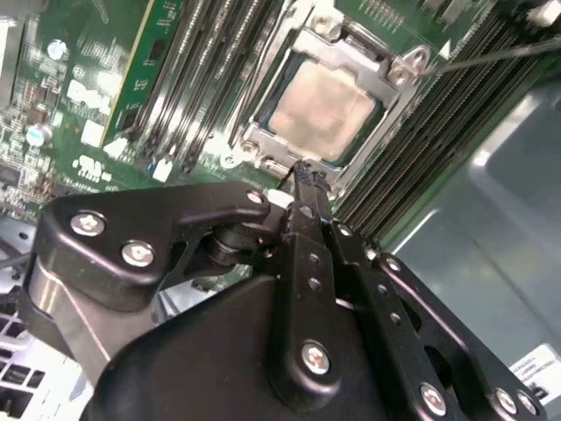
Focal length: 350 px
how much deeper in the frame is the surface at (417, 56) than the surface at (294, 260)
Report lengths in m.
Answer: The surface at (417, 56) is farther by 0.081 meters.
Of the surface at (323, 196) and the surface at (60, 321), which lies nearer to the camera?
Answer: The surface at (60, 321) sits closer.
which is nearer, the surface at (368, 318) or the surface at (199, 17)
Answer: That would be the surface at (368, 318).
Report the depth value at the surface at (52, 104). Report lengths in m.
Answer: Looks like 0.169 meters.
